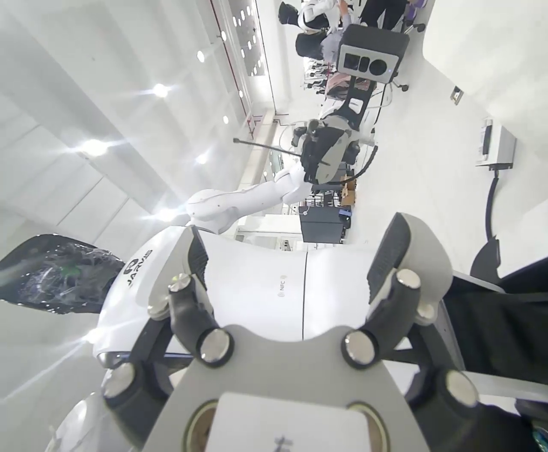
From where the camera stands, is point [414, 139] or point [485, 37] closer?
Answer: point [485, 37]
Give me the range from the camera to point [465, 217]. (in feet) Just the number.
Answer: 4.0
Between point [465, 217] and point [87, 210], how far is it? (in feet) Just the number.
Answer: 17.9
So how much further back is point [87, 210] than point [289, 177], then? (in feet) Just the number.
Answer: 9.9
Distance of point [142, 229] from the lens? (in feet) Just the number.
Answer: 14.5
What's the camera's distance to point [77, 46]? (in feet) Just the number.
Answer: 10.1
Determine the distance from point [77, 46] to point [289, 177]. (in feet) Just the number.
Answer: 16.5
